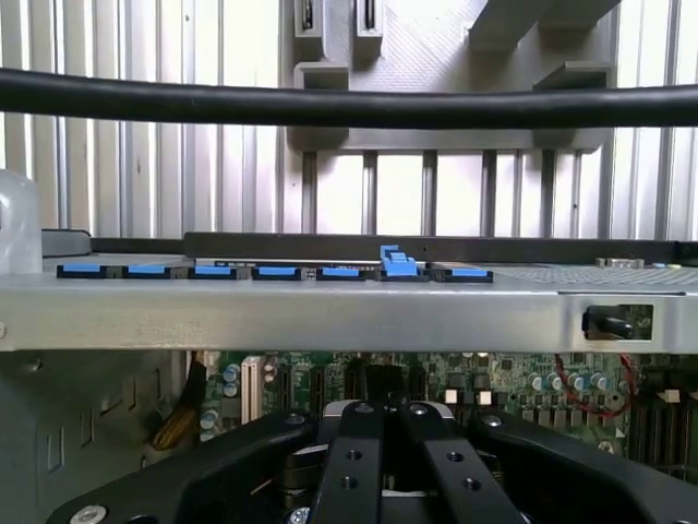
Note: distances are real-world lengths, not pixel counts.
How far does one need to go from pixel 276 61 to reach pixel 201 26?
0.173ft

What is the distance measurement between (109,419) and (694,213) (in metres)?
0.368

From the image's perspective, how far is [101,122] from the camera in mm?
275

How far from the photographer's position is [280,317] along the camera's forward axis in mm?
112

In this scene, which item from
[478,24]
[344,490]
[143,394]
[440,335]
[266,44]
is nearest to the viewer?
[344,490]

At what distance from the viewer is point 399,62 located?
0.890ft

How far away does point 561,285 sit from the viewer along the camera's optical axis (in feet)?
0.434

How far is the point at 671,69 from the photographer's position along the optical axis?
0.284 m

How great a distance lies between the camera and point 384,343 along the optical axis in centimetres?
11.3

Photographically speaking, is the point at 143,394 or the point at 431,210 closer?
the point at 143,394

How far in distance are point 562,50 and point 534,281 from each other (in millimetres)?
208

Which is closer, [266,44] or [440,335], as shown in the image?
[440,335]

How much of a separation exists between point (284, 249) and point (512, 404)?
17.4 cm

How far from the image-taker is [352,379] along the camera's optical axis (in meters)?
0.265

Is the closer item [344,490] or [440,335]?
[344,490]

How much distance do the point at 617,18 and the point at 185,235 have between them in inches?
12.40

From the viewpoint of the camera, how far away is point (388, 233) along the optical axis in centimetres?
28.2

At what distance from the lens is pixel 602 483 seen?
0.081 m

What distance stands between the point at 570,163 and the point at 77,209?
0.326m

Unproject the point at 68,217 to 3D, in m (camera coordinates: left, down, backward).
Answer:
(0.181, -0.032, -0.275)

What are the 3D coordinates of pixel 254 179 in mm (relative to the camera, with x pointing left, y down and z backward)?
(61, -57, -279)

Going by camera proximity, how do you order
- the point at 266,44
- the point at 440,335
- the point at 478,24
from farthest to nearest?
the point at 266,44, the point at 478,24, the point at 440,335

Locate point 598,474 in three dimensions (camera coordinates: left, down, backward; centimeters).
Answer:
(-4.9, 4.0, -8.2)
